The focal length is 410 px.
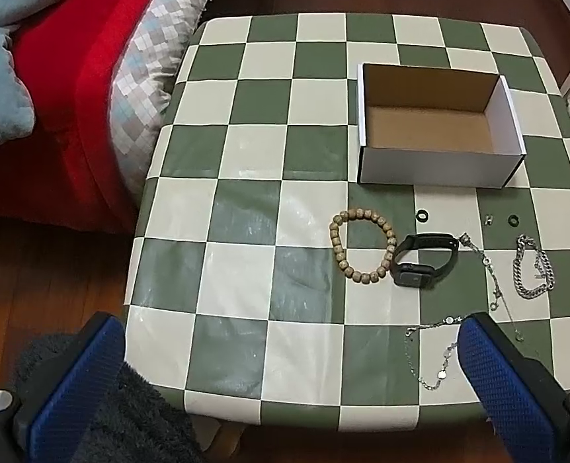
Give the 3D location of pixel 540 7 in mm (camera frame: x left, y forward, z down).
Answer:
(-1023, 1198, -865)

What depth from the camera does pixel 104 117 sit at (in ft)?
1.725

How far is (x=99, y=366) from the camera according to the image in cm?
9.2

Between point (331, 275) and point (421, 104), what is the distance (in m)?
0.250

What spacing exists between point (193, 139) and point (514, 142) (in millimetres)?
389

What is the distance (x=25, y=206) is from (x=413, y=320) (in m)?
0.739

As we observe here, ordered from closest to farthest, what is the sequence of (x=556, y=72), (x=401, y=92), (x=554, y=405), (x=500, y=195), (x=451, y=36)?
1. (x=554, y=405)
2. (x=500, y=195)
3. (x=401, y=92)
4. (x=451, y=36)
5. (x=556, y=72)

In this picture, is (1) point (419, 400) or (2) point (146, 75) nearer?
(1) point (419, 400)

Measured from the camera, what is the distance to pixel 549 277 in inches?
15.14

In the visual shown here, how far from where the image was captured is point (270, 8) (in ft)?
4.160

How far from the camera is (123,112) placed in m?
0.532

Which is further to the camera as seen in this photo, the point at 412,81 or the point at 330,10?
the point at 330,10

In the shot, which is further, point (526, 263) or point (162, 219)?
point (162, 219)

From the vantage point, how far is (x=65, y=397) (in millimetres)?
75

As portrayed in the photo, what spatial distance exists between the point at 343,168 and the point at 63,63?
0.453 metres

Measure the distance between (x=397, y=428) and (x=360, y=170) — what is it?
274 mm

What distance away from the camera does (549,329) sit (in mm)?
365

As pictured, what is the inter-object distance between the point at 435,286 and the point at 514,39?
0.448 m

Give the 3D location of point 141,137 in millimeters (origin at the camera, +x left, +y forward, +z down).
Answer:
(208, 552, -133)

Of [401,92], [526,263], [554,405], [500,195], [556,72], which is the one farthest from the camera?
[556,72]

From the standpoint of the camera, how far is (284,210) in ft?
1.484

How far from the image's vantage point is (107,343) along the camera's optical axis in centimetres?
9.8

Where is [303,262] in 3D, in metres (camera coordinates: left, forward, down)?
(-0.019, 0.426, 0.032)
